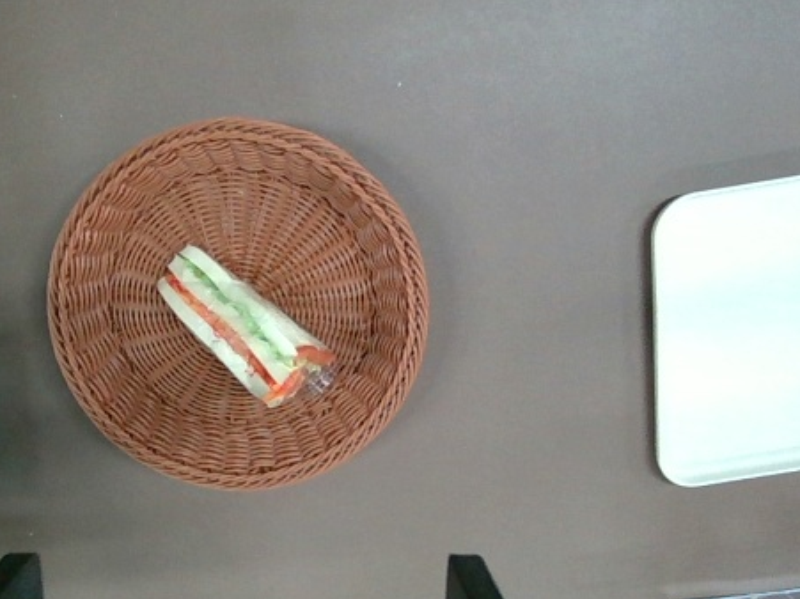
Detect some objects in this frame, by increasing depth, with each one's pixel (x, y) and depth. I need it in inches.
wrapped sandwich: [274, 358], 18.6 in
brown wicker basket: [284, 208], 21.6 in

